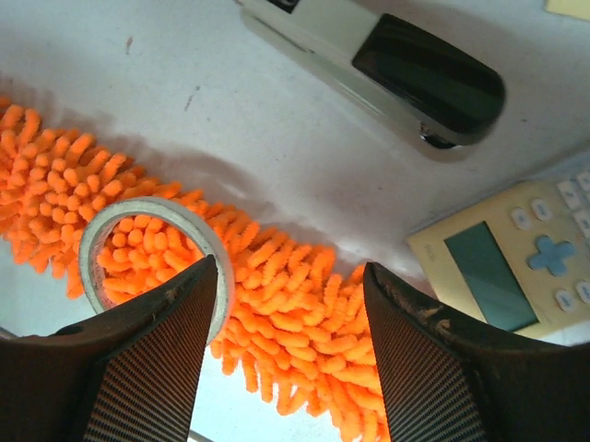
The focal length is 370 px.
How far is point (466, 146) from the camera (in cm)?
19.8
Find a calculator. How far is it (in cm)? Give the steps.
Pixel: (507, 260)
Edges: (497, 193), (562, 328)
Apparent span = √((562 - 497)² + (328 - 193)²) = 150 px
Real span ≈ 7.7 cm
Distance = focal length · real span / apparent span = 370 · 7.7 / 150 = 19.0 cm
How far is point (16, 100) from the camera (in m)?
0.258
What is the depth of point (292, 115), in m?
0.218
